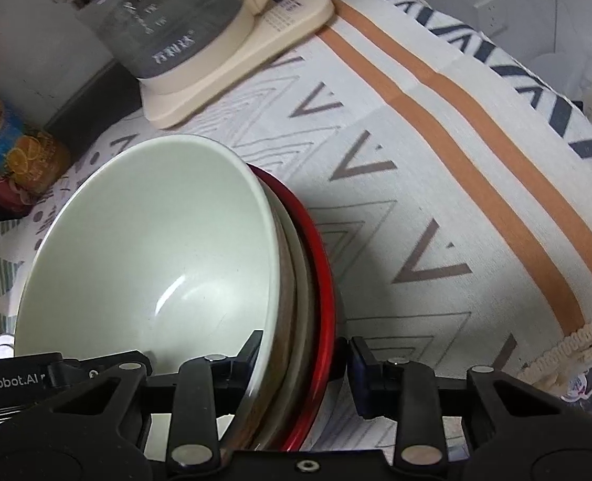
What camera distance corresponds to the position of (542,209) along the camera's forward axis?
7.62 inches

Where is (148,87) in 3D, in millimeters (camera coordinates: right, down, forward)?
(-156, -161, 370)

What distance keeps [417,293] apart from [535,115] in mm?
144

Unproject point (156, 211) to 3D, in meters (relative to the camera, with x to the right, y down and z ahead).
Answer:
(-0.066, -0.014, 0.177)

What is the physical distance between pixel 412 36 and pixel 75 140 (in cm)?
43.0

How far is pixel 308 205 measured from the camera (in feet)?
0.84

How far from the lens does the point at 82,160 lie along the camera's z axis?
0.43 m

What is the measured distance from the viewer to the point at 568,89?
0.63m

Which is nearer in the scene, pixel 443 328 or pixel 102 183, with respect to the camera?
pixel 102 183

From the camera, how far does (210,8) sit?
29.9cm

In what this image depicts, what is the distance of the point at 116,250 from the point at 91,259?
14mm

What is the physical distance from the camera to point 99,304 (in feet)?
0.59

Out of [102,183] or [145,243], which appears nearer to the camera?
[102,183]

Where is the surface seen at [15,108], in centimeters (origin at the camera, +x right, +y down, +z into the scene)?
(-39.4, -18.5, 42.1)

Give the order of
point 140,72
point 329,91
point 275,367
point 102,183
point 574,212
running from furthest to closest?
point 140,72
point 329,91
point 574,212
point 102,183
point 275,367

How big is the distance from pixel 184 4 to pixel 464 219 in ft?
0.92

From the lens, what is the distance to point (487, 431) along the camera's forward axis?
2.50 inches

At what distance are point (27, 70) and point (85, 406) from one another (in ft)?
1.71

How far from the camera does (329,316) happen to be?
0.12 meters

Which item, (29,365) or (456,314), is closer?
(29,365)

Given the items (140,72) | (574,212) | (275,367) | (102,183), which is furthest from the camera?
(140,72)

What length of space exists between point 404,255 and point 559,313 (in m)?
0.10

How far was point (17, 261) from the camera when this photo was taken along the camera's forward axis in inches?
16.59
